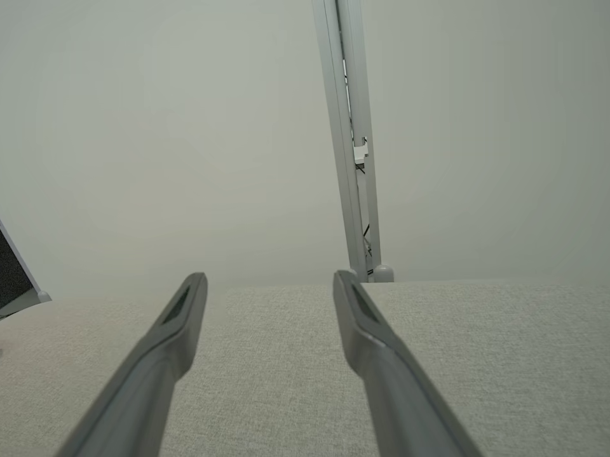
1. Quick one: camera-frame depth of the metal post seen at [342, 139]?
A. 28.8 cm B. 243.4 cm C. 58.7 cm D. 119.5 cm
C
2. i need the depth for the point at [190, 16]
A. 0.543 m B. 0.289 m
A
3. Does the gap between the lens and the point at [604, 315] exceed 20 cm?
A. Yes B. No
A
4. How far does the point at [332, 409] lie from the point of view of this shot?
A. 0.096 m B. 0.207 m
B
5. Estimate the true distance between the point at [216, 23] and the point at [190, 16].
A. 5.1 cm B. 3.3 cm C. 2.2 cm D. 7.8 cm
A
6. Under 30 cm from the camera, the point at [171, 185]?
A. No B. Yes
A
